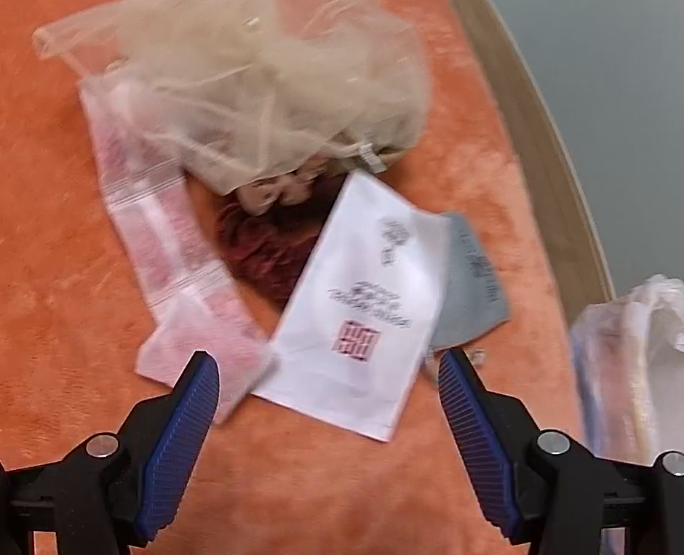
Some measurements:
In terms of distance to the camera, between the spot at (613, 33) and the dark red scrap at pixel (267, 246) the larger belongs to the spot at (613, 33).
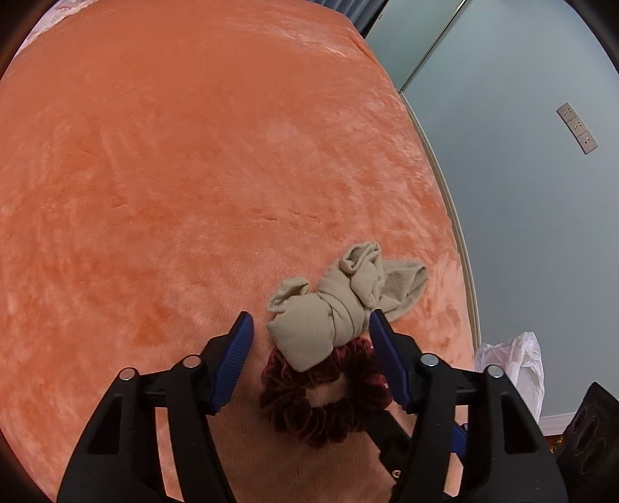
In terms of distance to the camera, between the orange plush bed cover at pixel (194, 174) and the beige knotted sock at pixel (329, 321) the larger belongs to the orange plush bed cover.
